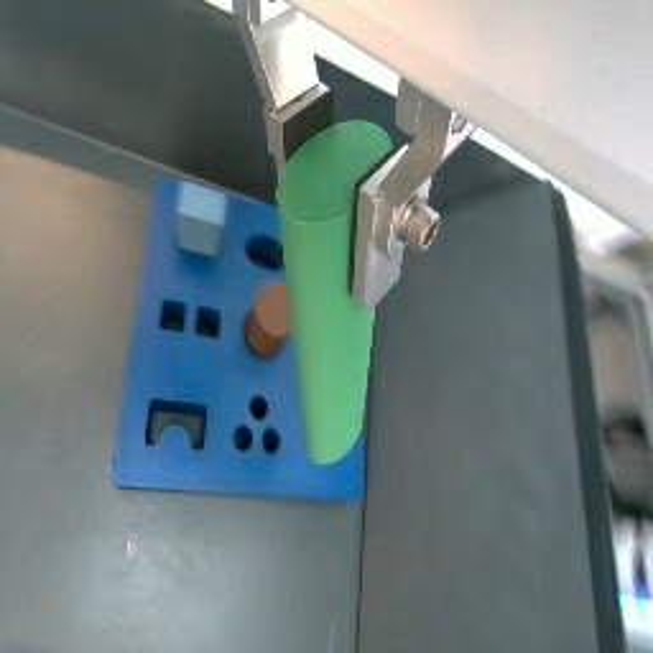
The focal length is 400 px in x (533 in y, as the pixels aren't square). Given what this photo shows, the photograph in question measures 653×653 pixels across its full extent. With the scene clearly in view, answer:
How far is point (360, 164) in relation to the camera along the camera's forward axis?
127 mm

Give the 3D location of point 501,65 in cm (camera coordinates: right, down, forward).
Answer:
(3.1, -3.3, 6.7)

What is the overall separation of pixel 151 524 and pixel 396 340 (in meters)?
0.302

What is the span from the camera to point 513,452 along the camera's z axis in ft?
1.249

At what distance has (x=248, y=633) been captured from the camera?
377 millimetres

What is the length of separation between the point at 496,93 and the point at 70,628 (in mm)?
423

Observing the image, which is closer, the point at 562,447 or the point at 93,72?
the point at 562,447

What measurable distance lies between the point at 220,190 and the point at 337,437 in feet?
1.124

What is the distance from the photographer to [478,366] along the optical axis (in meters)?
0.422

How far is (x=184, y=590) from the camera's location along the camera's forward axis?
1.210 feet

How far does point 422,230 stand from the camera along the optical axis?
4.32 inches

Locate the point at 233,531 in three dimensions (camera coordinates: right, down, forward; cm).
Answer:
(-8.5, 15.4, 39.5)

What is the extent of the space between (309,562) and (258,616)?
2.46 inches

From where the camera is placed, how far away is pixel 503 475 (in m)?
0.380

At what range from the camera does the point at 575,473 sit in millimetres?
351

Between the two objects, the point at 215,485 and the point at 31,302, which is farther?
the point at 31,302

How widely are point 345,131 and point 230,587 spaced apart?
0.356m

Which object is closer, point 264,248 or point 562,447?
point 562,447

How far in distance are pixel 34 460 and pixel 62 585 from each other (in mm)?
86

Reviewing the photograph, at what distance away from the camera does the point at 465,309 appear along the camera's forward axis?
1.465 ft

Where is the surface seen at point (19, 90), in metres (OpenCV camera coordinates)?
(-0.312, -0.184, 0.410)

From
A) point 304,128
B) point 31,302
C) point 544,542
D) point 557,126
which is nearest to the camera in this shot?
point 557,126

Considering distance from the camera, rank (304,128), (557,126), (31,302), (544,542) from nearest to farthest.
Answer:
(557,126) < (304,128) < (544,542) < (31,302)
